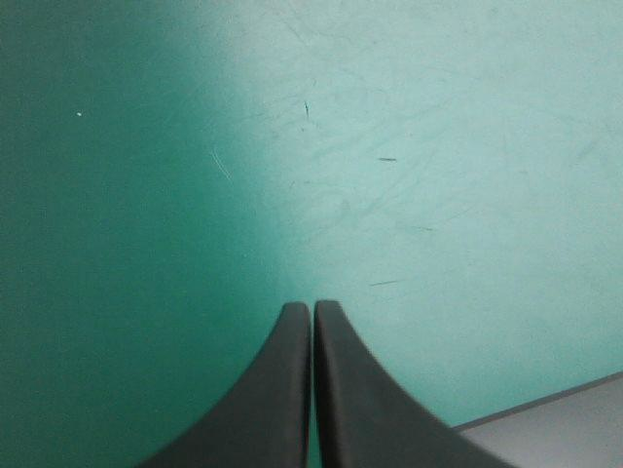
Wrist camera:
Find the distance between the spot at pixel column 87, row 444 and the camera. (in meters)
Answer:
0.218 meters
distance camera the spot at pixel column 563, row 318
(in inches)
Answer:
8.8 inches
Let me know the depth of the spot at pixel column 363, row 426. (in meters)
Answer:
0.067 meters
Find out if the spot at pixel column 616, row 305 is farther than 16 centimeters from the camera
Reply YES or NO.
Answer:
YES
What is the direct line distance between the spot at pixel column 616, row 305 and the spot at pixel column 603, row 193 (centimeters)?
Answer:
5.4 centimeters
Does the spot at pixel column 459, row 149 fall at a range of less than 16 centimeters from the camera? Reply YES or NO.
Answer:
NO
